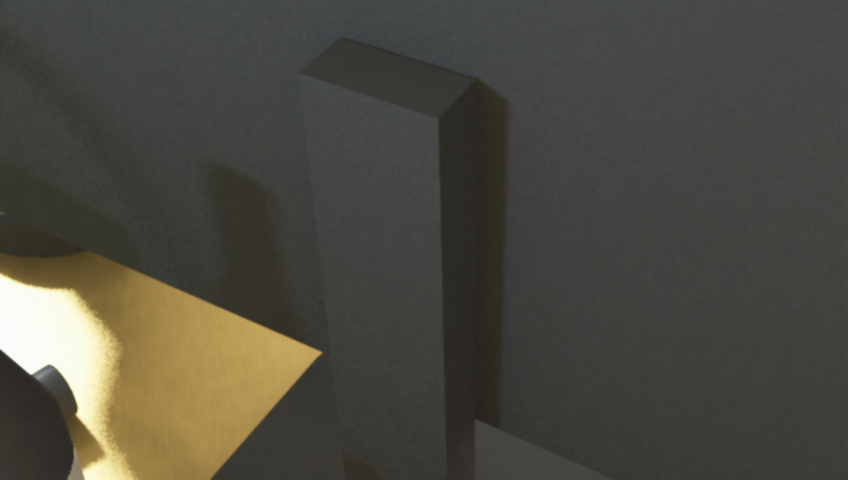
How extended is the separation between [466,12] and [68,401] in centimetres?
36.3

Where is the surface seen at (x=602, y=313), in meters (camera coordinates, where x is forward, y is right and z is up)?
(0.443, 0.065, -0.027)

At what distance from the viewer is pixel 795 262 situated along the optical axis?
0.382m

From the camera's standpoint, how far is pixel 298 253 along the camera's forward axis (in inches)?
20.46

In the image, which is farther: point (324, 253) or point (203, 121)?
point (203, 121)

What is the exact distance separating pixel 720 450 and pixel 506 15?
7.36 inches

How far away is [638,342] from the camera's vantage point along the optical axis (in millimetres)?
442

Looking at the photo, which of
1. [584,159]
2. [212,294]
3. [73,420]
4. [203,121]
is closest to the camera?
[584,159]

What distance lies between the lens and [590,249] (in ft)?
1.398

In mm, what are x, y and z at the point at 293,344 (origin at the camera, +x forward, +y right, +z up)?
(700, -76, -61)

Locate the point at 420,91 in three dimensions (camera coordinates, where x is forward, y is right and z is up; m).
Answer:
(0.400, -0.001, 0.049)

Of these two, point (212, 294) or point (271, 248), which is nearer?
point (271, 248)

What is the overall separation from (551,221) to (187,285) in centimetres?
22.4

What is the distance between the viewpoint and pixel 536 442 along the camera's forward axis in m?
0.512

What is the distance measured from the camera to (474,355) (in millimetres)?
495

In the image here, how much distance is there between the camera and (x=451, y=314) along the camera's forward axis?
0.456 metres

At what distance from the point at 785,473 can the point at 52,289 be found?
47.0 cm

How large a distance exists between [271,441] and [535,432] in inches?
7.15

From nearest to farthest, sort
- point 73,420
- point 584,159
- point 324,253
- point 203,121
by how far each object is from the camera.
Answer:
point 584,159
point 324,253
point 203,121
point 73,420

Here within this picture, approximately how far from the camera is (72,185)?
1.914 ft

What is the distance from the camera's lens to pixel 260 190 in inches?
19.95

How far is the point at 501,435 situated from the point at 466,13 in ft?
0.987

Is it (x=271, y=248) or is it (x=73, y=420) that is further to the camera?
(x=73, y=420)
